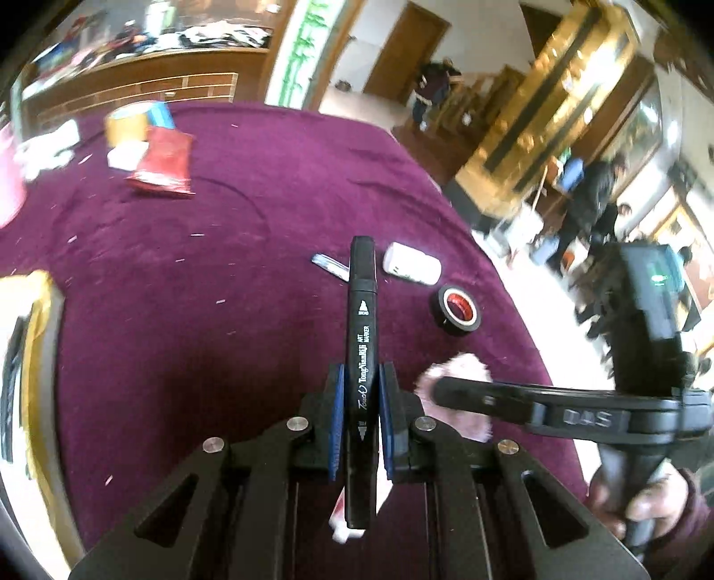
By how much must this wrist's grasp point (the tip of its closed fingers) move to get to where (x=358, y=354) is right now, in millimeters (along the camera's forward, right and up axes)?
(-3, 0, 10)

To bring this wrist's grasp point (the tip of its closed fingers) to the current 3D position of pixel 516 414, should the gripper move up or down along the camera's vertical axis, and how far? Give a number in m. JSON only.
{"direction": "down", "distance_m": 0.019}

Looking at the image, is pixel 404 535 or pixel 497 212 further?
pixel 497 212

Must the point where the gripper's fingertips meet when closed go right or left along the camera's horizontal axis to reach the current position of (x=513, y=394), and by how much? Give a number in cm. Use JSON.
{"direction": "right", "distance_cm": 7.9}

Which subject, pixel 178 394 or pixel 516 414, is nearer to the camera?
pixel 516 414

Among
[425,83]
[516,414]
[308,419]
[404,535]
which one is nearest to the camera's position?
[308,419]

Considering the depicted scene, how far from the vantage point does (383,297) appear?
283 mm

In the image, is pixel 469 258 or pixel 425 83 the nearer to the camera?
pixel 469 258

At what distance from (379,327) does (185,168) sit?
1.001 ft

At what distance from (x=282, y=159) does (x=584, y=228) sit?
9.600 feet

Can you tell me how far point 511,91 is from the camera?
223.8 cm

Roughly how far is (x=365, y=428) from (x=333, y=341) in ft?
0.417

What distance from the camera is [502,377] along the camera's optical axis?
0.280 m

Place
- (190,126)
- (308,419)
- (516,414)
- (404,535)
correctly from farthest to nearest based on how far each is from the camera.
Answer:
(190,126) > (404,535) > (516,414) > (308,419)

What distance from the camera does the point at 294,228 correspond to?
0.294 meters

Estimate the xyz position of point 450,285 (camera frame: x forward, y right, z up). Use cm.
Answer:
(31.2, 10.8, 2.0)

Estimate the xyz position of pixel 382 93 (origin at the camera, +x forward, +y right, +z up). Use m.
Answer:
(3.639, 0.396, 3.530)

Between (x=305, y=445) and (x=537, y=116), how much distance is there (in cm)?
224.2

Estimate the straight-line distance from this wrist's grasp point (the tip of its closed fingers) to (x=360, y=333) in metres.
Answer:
0.020

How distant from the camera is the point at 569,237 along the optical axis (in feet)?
7.223

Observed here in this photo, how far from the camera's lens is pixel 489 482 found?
63 mm

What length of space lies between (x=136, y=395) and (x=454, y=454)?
0.207 meters

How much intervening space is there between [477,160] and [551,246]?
3.702 feet

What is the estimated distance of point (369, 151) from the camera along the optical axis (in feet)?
1.581

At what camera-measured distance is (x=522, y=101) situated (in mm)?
1354

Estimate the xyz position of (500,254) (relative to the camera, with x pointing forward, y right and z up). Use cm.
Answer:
(209.8, 121.0, 40.6)

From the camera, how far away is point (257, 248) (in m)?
0.259
